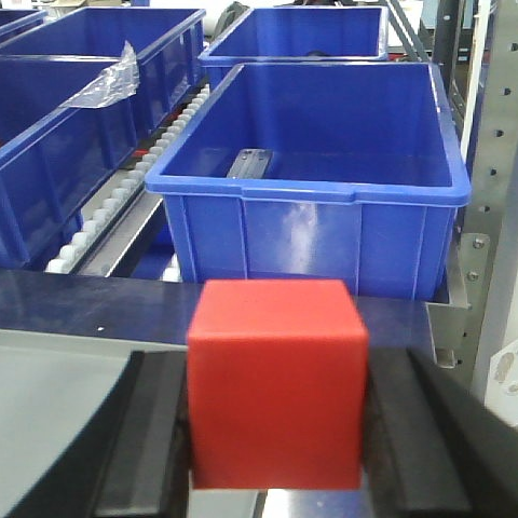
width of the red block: 4 centimeters
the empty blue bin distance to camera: 55 centimeters
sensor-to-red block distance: 10 centimeters
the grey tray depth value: 45 centimeters
